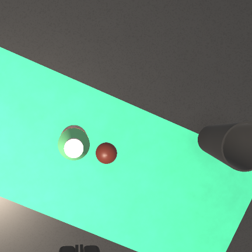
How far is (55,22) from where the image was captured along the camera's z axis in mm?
490

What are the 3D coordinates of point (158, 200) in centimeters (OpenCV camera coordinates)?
(6.5, 15.8, 55.8)

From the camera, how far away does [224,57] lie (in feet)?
1.853

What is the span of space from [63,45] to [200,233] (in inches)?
19.45

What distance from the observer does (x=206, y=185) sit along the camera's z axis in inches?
22.72

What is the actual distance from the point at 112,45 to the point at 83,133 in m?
0.206

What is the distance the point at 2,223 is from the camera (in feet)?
1.620

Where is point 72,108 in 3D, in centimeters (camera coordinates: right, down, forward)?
(-11.1, -3.5, 50.7)

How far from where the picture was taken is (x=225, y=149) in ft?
1.844

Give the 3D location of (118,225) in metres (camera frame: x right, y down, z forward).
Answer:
(-0.018, 0.213, 0.545)

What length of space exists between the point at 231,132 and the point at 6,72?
0.465m

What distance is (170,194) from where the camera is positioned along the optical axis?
0.562 m

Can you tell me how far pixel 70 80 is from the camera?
1.649 feet

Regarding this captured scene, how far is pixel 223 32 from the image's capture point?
560 millimetres

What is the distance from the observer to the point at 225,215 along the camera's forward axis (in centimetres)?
59.1
